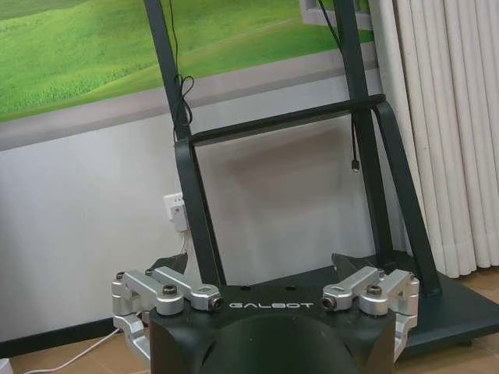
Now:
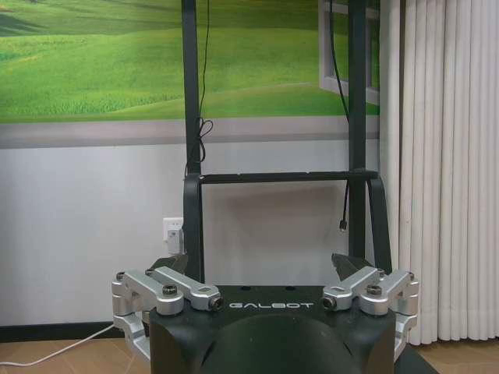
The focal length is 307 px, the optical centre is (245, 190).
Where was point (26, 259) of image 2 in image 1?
[33, 265]
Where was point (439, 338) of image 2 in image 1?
[478, 266]
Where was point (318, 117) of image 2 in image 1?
[307, 55]
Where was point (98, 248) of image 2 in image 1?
[103, 240]
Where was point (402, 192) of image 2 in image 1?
[414, 116]
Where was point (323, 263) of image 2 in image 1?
[341, 212]
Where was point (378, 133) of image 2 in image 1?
[376, 61]
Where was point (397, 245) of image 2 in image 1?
[417, 176]
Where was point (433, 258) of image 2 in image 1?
[459, 182]
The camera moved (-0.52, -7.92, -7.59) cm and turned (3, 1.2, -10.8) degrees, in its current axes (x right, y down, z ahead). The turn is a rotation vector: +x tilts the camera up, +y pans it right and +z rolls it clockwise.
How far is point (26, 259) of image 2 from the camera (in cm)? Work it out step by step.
Match in image 1: (33, 265)
Lens distortion: small
With the camera's turn undone = (33, 265) rotated by (-3, -1.2, 10.8) degrees = (9, 240)
Shift in y = 240 - 259 = -19 px
Pixels from centre = 240 - 190 = 50 px
Depth = (focal length * move down - pixels from centre * move ahead) / shift = (307 * (-7.92) - 50 * (-7.59)) / (-19) = (-2431.44 - (-379.5)) / (-19) = -2051.94 / (-19) = 108.0 cm
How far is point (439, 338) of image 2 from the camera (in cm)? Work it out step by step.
Match in image 1: (478, 266)
Lens distortion: small
With the camera's turn undone = (478, 266) rotated by (-3, -1.2, 10.8) degrees = (452, 324)
Shift in y = 324 - 338 = -14 px
Pixels from centre = 324 - 190 = 134 px
Depth = (focal length * move down - pixels from centre * move ahead) / shift = (307 * (-7.92) - 134 * (-7.59)) / (-14) = (-2431.44 - (-1017.06)) / (-14) = -1414.38 / (-14) = 101.0 cm
